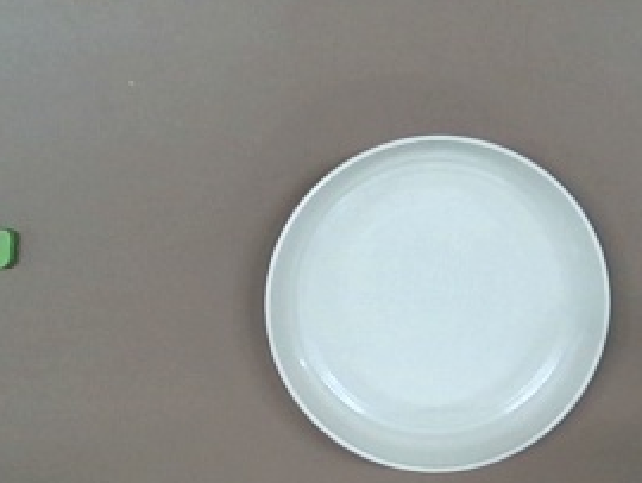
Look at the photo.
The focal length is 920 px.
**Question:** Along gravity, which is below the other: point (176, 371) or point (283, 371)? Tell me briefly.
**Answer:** The one that's lower is point (176, 371).

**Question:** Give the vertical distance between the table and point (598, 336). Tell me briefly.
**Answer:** Measured up from the table, point (598, 336) is at 0.021 meters.

